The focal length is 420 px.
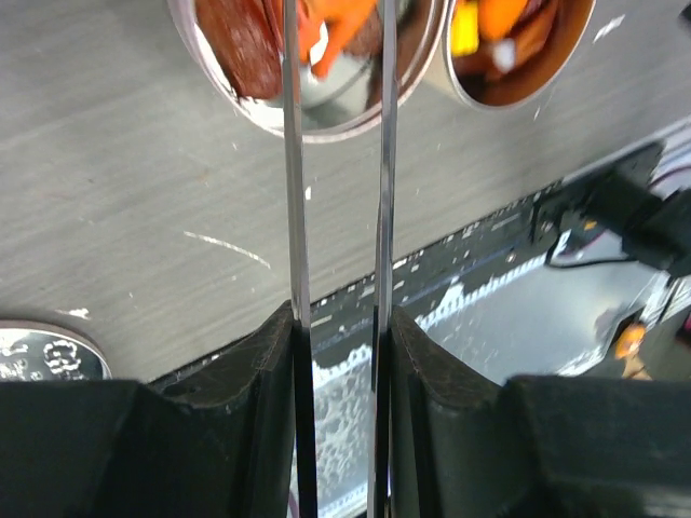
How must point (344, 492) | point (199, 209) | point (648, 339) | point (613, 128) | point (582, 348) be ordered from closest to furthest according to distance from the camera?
point (199, 209) → point (613, 128) → point (344, 492) → point (582, 348) → point (648, 339)

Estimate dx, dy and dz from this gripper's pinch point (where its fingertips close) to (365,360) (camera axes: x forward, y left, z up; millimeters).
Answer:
(353, -24, -102)

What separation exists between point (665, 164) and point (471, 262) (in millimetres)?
324

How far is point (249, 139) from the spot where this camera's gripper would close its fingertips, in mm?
183

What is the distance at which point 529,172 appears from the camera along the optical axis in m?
0.445

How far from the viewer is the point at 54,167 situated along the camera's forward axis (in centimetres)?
24.5

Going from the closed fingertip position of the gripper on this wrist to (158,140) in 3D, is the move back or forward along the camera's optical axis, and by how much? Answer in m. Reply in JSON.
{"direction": "forward", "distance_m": 0.113}

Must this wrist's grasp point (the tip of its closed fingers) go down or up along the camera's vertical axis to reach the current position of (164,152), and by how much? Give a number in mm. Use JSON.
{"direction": "up", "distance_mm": 86}

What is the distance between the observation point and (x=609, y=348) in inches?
35.70

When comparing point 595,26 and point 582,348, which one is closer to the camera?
point 595,26

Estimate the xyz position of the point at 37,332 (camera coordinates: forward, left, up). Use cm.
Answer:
(29.3, 21.7, -5.0)

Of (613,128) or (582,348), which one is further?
(582,348)

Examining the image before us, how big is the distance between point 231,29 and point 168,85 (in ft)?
0.178

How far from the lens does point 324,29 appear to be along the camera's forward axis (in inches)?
9.43

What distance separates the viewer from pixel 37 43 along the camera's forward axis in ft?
0.690

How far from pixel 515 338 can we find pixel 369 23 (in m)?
0.548

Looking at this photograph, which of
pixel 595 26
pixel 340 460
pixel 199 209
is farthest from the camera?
pixel 340 460

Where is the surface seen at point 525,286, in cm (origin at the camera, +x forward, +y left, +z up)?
(57.8, -24.3, -3.5)

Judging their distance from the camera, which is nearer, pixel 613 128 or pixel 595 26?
pixel 595 26

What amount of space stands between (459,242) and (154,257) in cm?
30.2

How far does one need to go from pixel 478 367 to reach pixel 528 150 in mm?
365

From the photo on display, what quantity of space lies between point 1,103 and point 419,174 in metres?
0.290

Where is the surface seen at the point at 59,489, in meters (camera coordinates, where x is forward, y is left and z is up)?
(0.030, 0.020, -0.016)

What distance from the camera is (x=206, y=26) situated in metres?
0.220

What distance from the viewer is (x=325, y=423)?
1.788 ft

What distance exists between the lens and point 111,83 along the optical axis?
0.234 meters

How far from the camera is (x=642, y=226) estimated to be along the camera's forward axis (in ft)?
1.442
